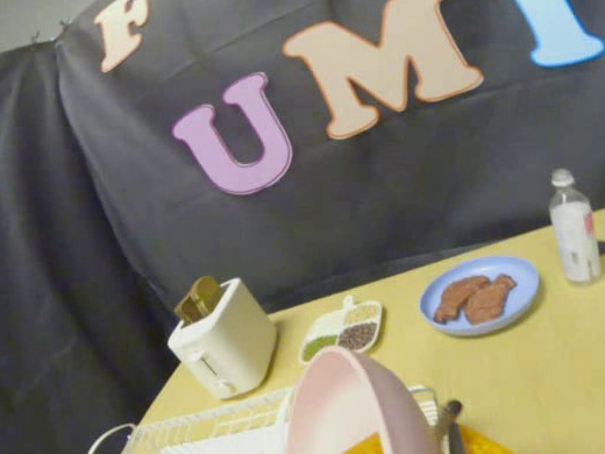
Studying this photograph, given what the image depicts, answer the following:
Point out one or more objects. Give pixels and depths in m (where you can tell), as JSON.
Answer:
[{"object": "small divided dish", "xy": [343, 327], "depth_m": 0.658}, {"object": "toaster", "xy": [223, 337], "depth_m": 0.632}, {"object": "bottle", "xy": [574, 228], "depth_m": 0.412}, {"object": "pink plate", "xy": [331, 415]}]

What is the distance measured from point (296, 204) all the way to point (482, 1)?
698mm

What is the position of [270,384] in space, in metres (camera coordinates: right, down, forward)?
(-0.074, 0.313, 0.631)

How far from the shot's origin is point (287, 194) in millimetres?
961

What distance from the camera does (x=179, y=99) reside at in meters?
0.953

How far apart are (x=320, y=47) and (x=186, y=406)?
92.1 centimetres

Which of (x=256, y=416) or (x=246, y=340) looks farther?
(x=246, y=340)

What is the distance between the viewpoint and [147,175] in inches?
40.89

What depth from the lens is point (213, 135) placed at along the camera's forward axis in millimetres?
964

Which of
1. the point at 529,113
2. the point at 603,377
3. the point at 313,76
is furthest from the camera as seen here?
the point at 313,76

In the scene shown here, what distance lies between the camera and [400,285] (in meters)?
0.723

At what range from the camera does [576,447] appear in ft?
0.741

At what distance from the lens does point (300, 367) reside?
0.635 m

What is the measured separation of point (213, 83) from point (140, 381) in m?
0.877

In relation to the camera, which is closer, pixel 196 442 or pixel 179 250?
pixel 196 442

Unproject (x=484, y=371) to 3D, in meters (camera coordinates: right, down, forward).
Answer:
(0.215, 0.204, 0.394)

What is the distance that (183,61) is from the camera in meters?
0.910

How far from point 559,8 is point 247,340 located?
97.3 centimetres
